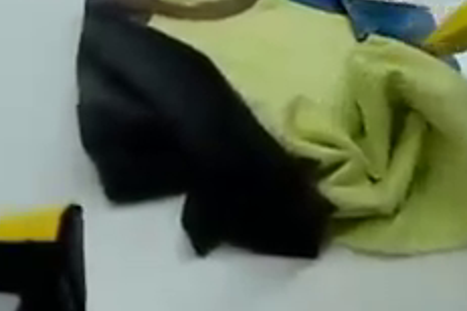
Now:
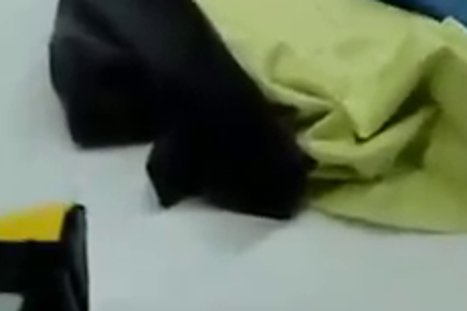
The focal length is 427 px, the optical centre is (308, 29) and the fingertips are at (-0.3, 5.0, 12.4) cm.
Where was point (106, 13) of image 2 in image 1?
[125, 71]
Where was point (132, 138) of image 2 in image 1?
[163, 191]
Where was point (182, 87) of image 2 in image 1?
[203, 138]
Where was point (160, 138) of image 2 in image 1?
[189, 189]
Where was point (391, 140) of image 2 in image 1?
[401, 173]
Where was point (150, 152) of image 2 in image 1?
[183, 205]
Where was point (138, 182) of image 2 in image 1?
[172, 233]
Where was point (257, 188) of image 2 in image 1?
[280, 229]
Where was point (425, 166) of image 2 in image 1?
[429, 191]
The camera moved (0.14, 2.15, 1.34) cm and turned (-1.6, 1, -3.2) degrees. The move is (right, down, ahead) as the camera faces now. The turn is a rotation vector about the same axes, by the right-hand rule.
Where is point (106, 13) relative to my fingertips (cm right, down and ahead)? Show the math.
Match in image 1: (125, 71)
Lens distortion: too large to triangulate
Depth ≈ 21.5 cm
Right of the camera ≈ -11.1 cm
Down from the camera ≈ -0.9 cm
Offset = (right, down, depth) − fingertips = (-11.1, -0.9, 21.5) − (-0.3, 5.0, 12.4) = (-10.8, -5.9, 9.1) cm
Would the fingertips close on that exact spot? no
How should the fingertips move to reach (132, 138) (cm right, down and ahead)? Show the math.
Match in image 1: (163, 191)
Lens distortion: too large to triangulate
Depth ≈ 19.9 cm
Right of the camera ≈ -9.0 cm
Down from the camera ≈ 5.5 cm
Offset = (right, down, depth) − fingertips = (-9.0, 5.5, 19.9) − (-0.3, 5.0, 12.4) = (-8.7, 0.5, 7.5) cm
Would the fingertips close on that exact spot? no
